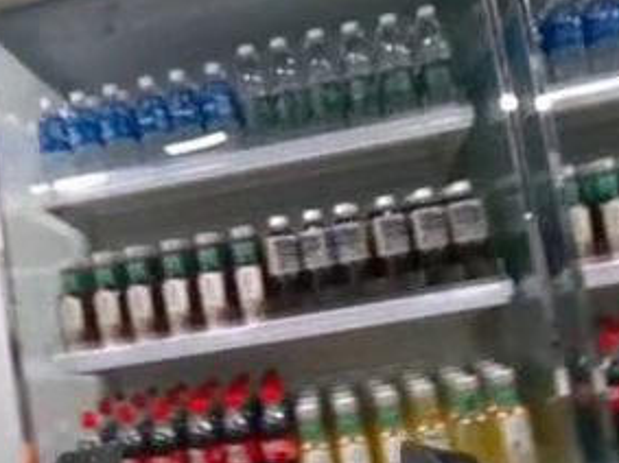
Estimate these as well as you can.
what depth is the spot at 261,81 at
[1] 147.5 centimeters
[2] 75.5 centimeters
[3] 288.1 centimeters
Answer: [1] 147.5 centimeters
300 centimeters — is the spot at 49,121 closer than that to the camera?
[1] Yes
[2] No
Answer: [1] Yes
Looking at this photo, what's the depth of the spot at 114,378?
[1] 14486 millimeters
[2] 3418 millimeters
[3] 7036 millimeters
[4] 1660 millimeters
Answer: [4] 1660 millimeters
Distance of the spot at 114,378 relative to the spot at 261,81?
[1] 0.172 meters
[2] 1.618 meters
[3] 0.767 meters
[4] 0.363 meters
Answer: [3] 0.767 meters
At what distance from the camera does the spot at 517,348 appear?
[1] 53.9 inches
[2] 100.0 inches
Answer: [1] 53.9 inches
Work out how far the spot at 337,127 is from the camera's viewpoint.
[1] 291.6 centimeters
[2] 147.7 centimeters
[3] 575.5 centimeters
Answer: [2] 147.7 centimeters
